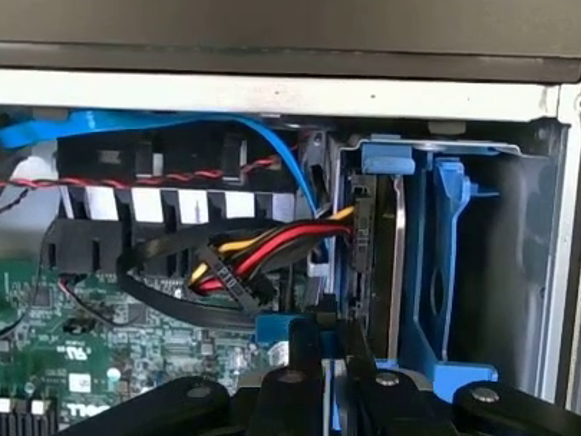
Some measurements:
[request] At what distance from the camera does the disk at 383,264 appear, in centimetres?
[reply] 19.6 cm
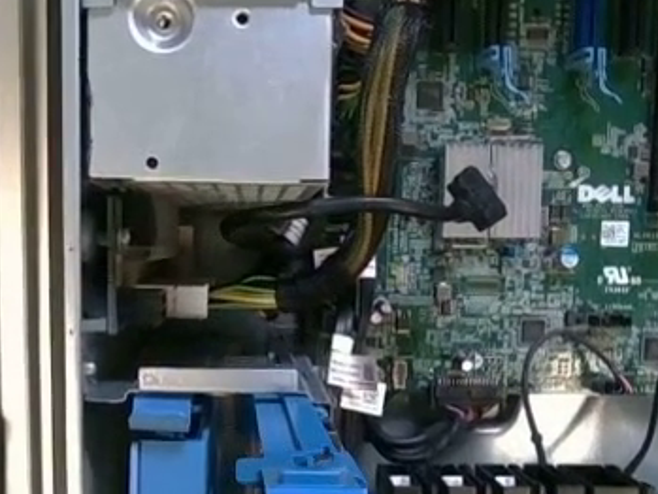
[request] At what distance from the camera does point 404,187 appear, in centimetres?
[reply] 35.0 cm
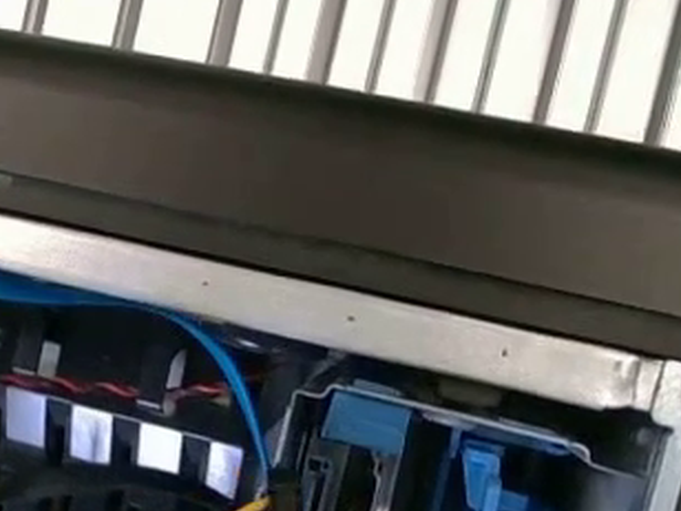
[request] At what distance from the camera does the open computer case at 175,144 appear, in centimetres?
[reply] 16.7 cm
